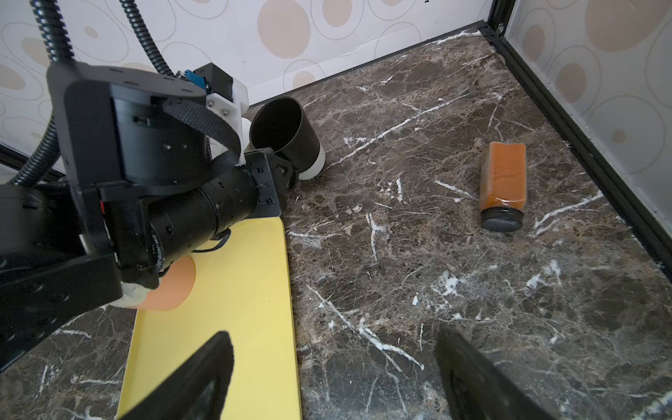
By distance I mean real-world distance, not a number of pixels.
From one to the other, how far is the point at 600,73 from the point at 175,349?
730mm

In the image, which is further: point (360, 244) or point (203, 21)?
point (203, 21)

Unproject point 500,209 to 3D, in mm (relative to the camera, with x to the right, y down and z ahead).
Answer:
(195, 2, 278)

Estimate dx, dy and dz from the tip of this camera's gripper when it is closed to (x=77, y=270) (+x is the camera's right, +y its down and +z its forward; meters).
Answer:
(-0.133, -0.020, 0.027)

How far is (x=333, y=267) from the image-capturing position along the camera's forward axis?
0.343 m

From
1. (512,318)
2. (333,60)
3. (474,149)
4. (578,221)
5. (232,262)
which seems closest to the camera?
(512,318)

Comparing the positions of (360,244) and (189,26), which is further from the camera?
(189,26)

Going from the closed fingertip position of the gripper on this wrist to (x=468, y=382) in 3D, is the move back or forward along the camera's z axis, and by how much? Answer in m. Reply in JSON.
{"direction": "back", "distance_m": 0.021}

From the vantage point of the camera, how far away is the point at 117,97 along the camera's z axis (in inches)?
4.61

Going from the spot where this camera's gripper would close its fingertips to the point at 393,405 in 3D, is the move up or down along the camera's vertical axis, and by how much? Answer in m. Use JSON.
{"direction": "down", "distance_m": 0.155}

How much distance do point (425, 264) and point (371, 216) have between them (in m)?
0.099

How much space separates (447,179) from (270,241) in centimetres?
29.2

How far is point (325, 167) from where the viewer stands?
423 millimetres

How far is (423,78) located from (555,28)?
21.1cm

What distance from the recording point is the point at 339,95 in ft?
1.612

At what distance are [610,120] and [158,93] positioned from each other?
539mm

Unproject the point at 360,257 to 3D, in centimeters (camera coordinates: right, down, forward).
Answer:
(3.5, 6.7, 33.8)

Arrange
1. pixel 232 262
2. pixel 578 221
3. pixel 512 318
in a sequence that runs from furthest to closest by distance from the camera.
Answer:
1. pixel 232 262
2. pixel 578 221
3. pixel 512 318

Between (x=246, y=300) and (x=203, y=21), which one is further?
(x=203, y=21)

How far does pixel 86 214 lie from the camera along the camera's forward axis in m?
0.127

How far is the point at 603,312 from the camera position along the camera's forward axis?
0.806 feet

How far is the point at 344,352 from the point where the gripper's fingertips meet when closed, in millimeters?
233

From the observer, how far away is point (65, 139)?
11.3 centimetres

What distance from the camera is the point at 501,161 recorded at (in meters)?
0.298

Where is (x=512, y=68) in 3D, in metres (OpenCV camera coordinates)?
(0.311, -0.229, 0.413)

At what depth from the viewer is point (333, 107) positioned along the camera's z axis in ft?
1.581

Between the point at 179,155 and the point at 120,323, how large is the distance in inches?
17.02
